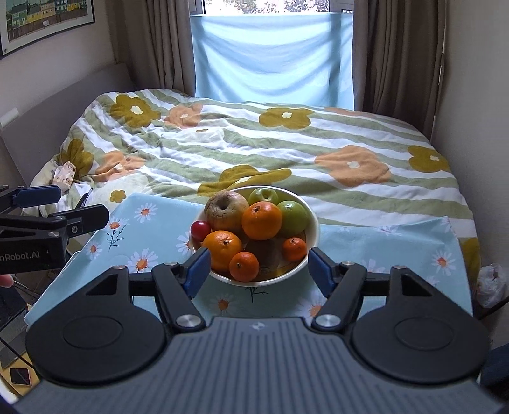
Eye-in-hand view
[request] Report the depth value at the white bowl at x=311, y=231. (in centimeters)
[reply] 35.4 cm
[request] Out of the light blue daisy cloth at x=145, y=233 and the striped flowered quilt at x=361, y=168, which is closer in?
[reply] the light blue daisy cloth
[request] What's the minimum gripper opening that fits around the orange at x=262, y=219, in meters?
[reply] 0.056 m
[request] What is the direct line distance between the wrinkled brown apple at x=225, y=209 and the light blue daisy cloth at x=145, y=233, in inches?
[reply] 6.8 in
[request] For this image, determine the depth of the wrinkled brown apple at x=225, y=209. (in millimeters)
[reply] 355 mm
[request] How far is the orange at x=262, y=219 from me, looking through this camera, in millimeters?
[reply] 314 mm
